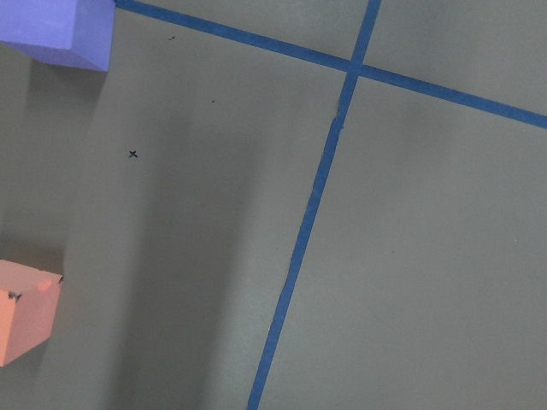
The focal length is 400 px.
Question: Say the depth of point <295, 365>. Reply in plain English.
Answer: About 35.8 cm from the camera.

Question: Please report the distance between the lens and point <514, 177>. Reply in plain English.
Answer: I'd estimate 34.5 cm.

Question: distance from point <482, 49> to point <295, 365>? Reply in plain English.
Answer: It's about 32.2 cm.

